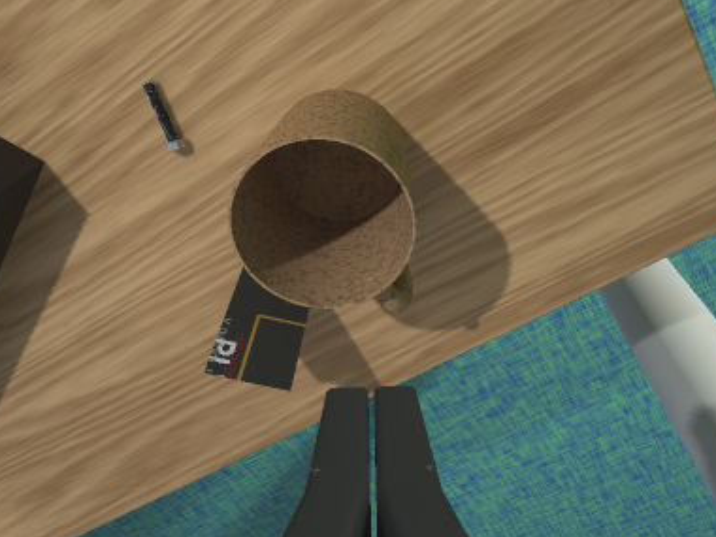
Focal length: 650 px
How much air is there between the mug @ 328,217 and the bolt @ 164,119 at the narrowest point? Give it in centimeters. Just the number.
4.3
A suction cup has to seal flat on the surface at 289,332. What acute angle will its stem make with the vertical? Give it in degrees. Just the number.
78
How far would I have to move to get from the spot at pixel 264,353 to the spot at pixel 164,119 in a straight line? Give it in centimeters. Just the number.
12.5
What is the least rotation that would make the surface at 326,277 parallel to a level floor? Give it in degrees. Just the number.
89
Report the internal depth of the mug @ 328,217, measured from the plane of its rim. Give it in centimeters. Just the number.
8.3
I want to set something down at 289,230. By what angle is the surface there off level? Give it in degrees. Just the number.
88
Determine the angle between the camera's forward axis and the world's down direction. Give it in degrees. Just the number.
28
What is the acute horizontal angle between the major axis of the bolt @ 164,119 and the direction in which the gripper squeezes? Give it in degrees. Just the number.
74
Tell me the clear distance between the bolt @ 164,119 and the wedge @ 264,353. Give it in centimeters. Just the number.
7.3
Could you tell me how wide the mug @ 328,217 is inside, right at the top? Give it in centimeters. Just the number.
7.1
